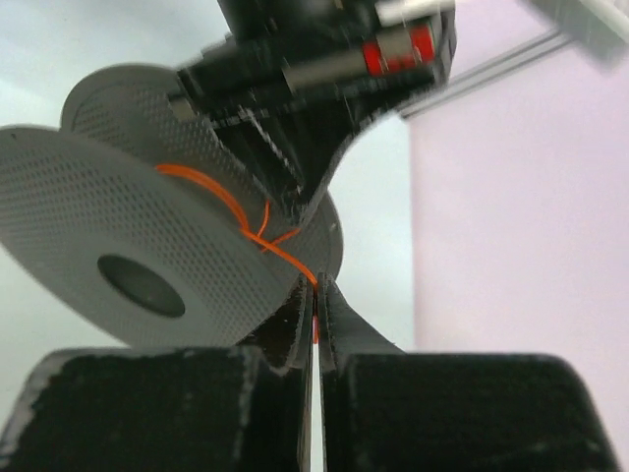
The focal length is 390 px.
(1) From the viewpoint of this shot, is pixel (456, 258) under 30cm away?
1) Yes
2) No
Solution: 2) No
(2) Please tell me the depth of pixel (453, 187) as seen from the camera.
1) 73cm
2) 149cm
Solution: 1) 73cm
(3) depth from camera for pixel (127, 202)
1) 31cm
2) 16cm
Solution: 2) 16cm
